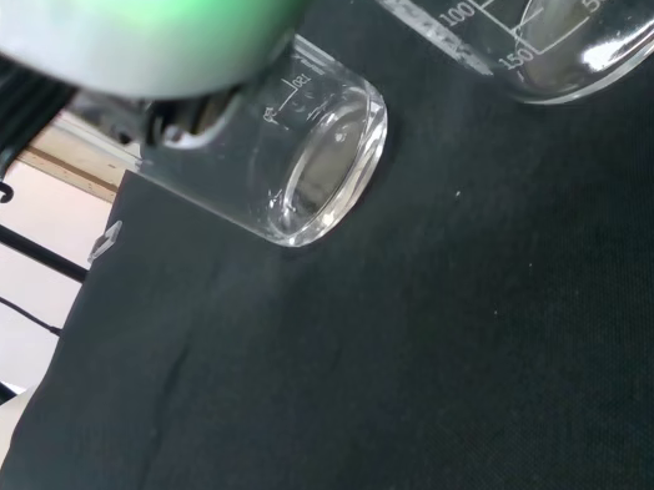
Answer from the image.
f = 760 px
Guess how far the point at (537, 16) is from the lens. 0.151 metres
Guess how far the point at (594, 26) is from the lens. 0.151 metres
Guess how far the point at (75, 180) is from the lens. 1.935 metres
